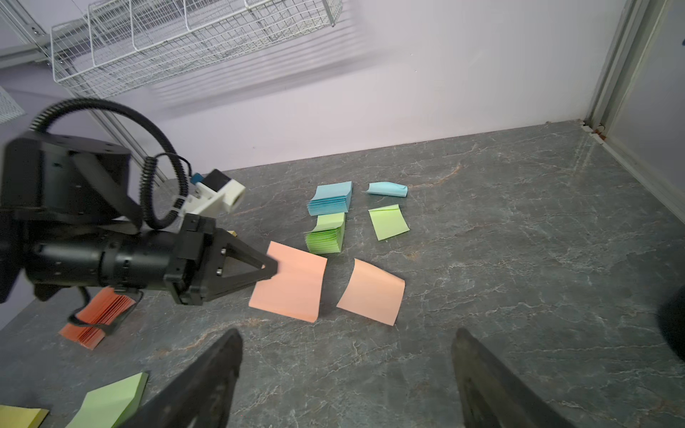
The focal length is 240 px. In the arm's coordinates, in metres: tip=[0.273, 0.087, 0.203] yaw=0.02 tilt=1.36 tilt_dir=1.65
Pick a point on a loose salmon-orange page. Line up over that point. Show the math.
Loose salmon-orange page: at (370, 293)
Spot straight below the gripper: below the image
Gap right in the image ≈ -0.019 m
Gap up in the image ≈ 0.139 m
Image right, in the arm's axes = (cos(yaw), sin(yaw)) = (cos(0.02), sin(0.02)) = (1.000, 0.020)
Image up, in the arm's axes = (-sin(yaw), cos(yaw)) = (-0.020, 1.000)
Move = gap right * image right + gap up * image up = -0.019 * (1.000, 0.020) + 0.139 * (-0.020, 1.000) = (-0.022, 0.139) m
New position = tip + move = (0.273, 0.087) + (-0.022, 0.139) = (0.251, 0.226) m
Distance to move = sqrt((-0.022)^2 + 0.139^2) = 0.141 m
Already lined up (within 0.02 m)? 0.141 >= 0.02, so no
